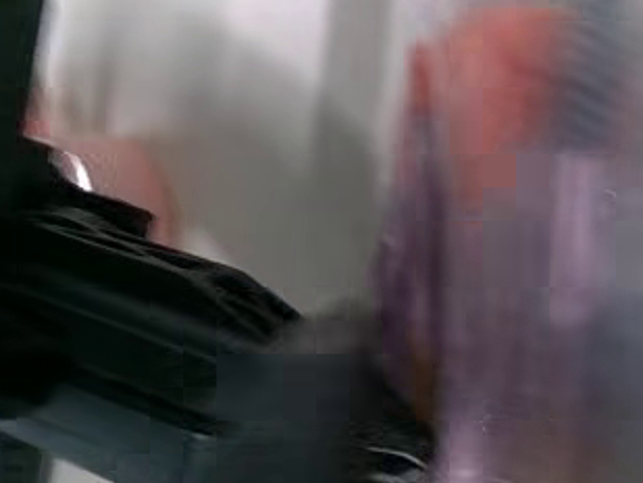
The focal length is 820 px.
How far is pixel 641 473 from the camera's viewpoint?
8.1cm

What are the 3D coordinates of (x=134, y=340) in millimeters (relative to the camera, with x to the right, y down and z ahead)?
(-25, 14, 117)

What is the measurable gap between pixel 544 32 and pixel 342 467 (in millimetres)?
56

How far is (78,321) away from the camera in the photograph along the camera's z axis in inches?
4.77

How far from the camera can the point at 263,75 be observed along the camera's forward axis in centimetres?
16.9

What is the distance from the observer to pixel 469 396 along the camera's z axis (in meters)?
0.092

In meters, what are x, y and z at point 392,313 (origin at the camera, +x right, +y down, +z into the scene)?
(0.009, 0.009, 0.105)

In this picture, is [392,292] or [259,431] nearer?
[259,431]

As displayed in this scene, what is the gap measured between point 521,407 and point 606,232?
2.1 centimetres

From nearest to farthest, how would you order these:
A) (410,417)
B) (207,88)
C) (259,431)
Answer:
1. (259,431)
2. (410,417)
3. (207,88)

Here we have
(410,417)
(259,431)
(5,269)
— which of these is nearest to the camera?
(259,431)

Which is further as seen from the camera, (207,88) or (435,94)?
(207,88)

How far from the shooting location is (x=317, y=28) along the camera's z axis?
0.155 m

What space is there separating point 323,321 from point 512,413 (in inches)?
0.93

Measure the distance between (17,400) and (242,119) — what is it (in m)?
0.074

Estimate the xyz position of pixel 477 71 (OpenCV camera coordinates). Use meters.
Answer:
(0.018, -0.020, 0.095)

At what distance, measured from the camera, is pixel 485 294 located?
9.2 centimetres

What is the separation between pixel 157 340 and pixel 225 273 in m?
0.014

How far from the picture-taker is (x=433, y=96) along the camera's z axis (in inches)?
4.01

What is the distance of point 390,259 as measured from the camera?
10.8 centimetres

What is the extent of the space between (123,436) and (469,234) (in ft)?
0.192

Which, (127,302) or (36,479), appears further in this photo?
(36,479)

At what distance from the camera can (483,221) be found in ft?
0.304
